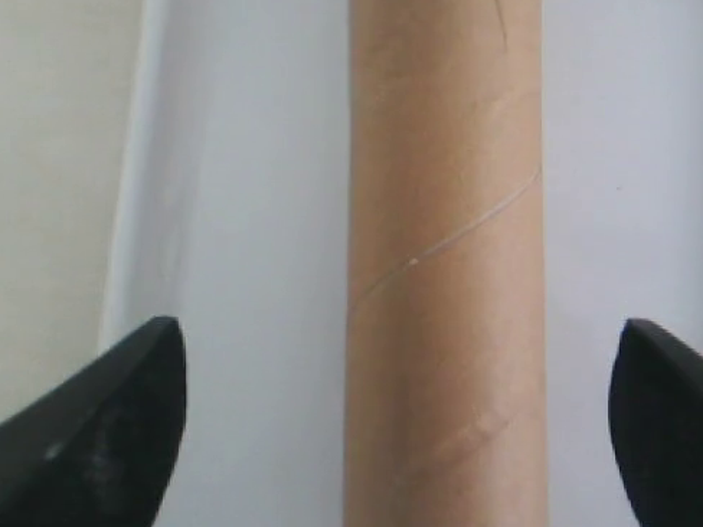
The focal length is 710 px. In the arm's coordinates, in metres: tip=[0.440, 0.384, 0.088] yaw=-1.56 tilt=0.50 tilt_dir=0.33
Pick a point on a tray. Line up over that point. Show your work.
Tray: pixel (686, 43)
Going straight down, the gripper lands at: (429, 345)
Error right in the picture ≈ 0.066 m
Error up in the picture ≈ 0.082 m
Picture right, in the arm's axes = (cos(yaw), sin(yaw)) = (cos(-1.56), sin(-1.56)) = (0.011, -1.000)
Picture up, in the arm's axes = (-sin(yaw), cos(yaw)) = (1.000, 0.011)
Move = error right × picture right + error up × picture up = 0.066 × (0.011, -1.000) + 0.082 × (1.000, 0.011) = (0.083, -0.065) m
New position = tip + move = (0.440, 0.384) + (0.083, -0.065) = (0.523, 0.319) m
Distance to move = √(0.083² + (-0.065)²) = 0.105 m
Lined up before the move (within 0.02 m)? 0.105 ≥ 0.02, so no
